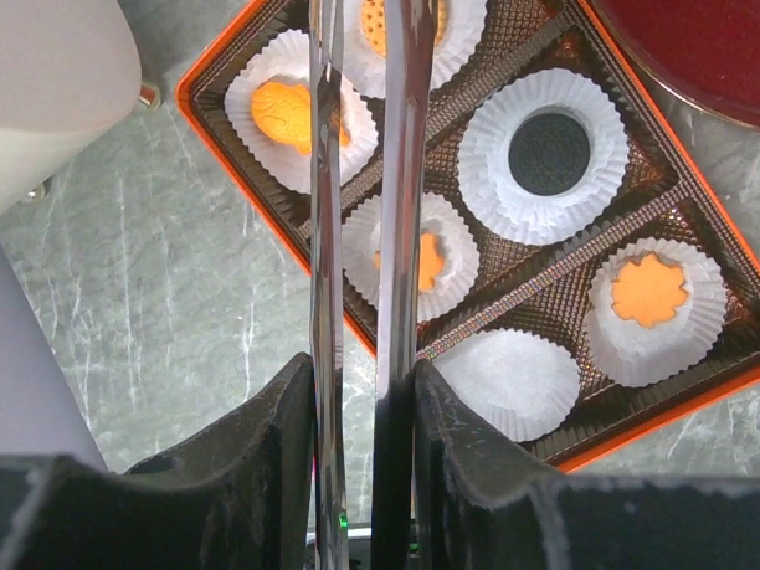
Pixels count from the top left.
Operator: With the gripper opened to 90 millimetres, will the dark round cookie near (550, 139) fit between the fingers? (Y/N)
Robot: Y
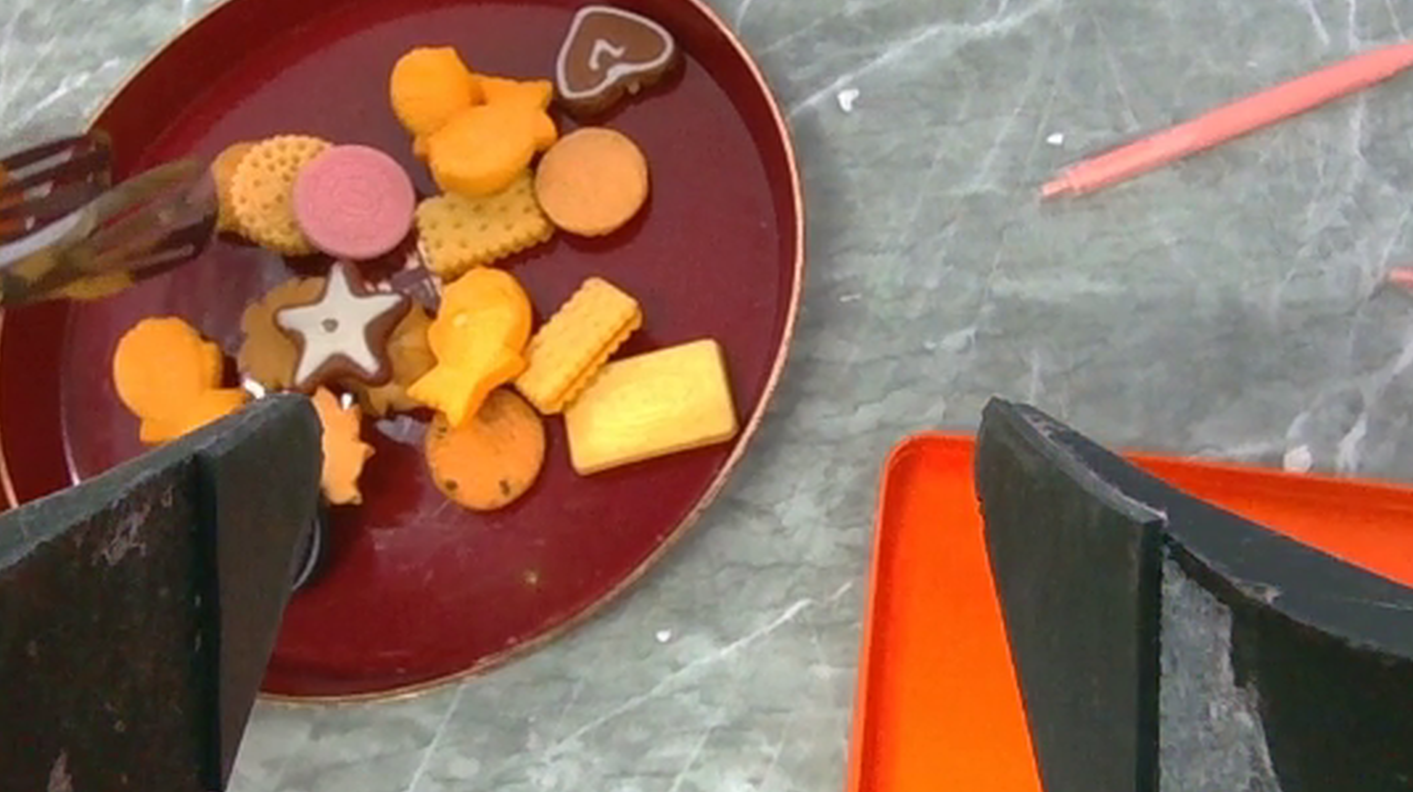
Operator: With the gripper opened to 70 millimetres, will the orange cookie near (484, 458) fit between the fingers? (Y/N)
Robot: Y
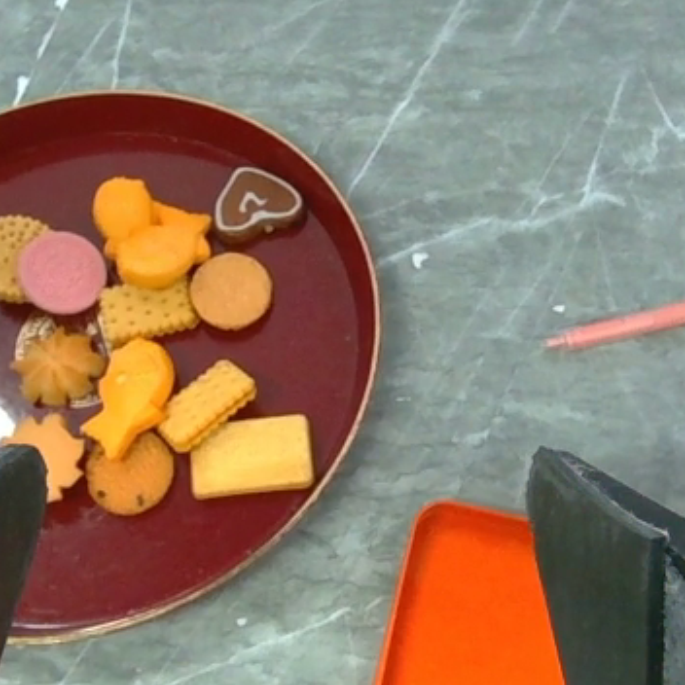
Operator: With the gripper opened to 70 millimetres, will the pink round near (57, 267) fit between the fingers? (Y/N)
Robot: Y
